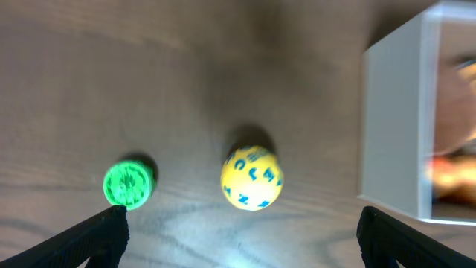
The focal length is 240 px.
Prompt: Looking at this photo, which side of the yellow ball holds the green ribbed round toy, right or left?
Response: Left

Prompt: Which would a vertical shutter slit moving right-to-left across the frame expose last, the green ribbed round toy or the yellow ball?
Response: The green ribbed round toy

